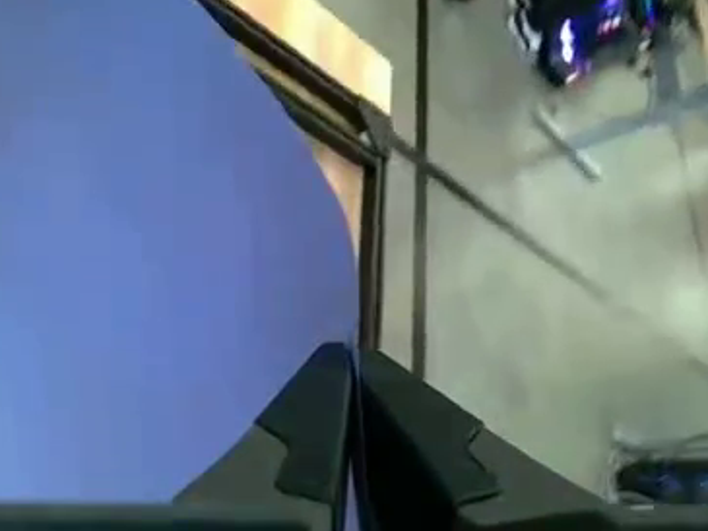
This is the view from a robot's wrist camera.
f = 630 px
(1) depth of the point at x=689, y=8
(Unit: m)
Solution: 2.727
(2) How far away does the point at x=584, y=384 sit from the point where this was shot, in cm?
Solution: 278.5
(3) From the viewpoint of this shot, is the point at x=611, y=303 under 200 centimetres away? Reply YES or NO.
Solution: NO.
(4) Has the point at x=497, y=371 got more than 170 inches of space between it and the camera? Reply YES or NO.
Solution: NO.
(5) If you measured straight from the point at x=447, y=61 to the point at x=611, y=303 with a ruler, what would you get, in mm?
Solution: 1490
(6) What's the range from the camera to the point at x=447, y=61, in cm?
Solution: 262.5
